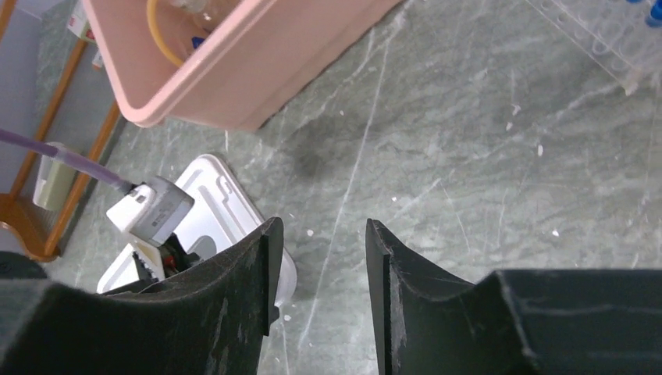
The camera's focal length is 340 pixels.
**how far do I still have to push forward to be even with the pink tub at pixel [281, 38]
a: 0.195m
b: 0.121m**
a: 0.195m

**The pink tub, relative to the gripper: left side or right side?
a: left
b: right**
a: left

